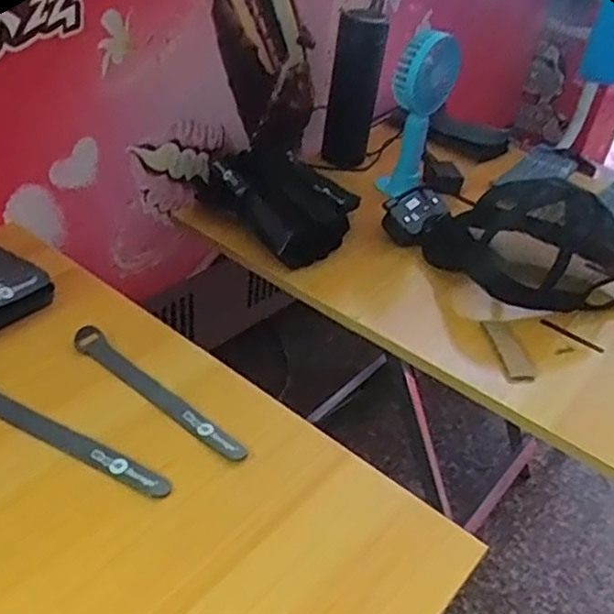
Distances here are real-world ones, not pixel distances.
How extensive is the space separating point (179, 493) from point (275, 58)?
644 mm

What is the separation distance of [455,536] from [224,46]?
652mm

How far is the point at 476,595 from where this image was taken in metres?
1.052

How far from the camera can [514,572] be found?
1.109m

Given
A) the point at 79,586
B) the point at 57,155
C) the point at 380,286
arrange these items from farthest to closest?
the point at 380,286, the point at 57,155, the point at 79,586

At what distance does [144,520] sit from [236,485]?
0.071 metres

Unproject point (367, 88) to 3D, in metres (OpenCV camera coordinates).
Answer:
(0.085, -0.309, 0.943)

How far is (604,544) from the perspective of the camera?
3.869ft

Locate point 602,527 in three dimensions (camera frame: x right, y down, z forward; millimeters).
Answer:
(547, 408, 1216)

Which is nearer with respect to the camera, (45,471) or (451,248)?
(45,471)

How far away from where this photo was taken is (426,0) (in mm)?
1090

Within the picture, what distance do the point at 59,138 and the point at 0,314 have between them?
0.797 ft

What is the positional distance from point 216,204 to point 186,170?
4.43 inches

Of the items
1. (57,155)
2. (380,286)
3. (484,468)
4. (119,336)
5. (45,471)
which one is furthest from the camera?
(484,468)

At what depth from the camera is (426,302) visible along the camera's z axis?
884 millimetres

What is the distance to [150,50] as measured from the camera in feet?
2.495

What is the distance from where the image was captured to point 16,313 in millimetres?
596

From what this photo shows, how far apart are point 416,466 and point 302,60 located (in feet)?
2.370

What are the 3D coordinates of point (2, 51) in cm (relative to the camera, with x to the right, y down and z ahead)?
(-29.2, -24.4, 63.8)

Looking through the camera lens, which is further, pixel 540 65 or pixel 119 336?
pixel 540 65

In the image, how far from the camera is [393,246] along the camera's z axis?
86.4 centimetres

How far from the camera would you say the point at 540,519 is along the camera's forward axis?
1202mm

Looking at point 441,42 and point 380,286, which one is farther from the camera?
point 380,286
